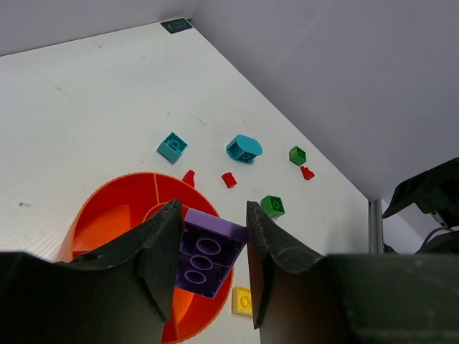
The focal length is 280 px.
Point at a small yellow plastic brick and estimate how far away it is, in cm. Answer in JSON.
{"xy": [241, 294], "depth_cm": 36.9}
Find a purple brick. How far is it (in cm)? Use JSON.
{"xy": [212, 243], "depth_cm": 15.2}
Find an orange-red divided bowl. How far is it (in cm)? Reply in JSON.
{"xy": [130, 198], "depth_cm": 30.1}
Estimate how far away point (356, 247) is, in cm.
61.6
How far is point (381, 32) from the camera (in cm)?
62.6
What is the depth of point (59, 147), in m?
0.33
